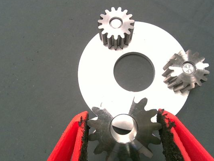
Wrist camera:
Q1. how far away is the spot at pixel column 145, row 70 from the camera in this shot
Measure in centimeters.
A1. The spot at pixel column 145, row 70 sits about 19.6 centimeters away.

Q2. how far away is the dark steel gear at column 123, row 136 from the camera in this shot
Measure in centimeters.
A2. The dark steel gear at column 123, row 136 sits about 9.0 centimeters away.

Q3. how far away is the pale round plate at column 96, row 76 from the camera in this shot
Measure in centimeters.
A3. The pale round plate at column 96, row 76 sits about 19.1 centimeters away.

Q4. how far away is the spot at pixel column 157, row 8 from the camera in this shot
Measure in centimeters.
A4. The spot at pixel column 157, row 8 sits about 21.7 centimeters away.

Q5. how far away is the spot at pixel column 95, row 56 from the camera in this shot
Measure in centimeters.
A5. The spot at pixel column 95, row 56 sits about 19.6 centimeters away.

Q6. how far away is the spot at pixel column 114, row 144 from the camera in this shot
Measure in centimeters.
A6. The spot at pixel column 114, row 144 sits about 8.2 centimeters away.

